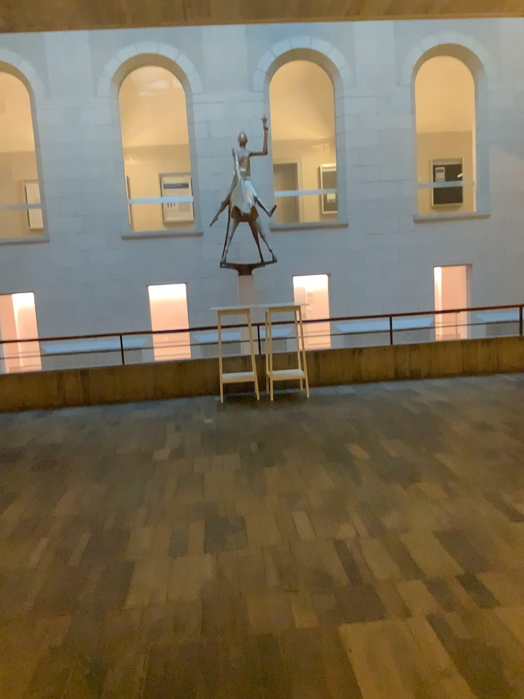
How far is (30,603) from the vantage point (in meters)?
2.89

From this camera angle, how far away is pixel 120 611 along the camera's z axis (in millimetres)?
2758

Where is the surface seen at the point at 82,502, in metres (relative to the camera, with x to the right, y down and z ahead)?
(-1.28, 1.15, 4.16)

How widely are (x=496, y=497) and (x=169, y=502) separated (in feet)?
7.26

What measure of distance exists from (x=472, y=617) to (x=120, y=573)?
5.85 feet

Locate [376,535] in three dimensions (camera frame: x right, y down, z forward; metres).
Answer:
(0.68, 1.13, 3.39)

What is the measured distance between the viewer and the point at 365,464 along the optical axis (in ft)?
15.0

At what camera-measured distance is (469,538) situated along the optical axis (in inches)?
130

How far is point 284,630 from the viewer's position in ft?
8.35

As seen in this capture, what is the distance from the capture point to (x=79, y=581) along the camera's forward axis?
306 centimetres

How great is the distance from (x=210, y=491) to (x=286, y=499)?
60cm

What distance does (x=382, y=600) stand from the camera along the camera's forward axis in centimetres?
273

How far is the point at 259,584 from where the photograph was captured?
9.62 ft

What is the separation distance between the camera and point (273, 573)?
9.94 feet

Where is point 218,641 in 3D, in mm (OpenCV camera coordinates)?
(-183, 1287, 2492)
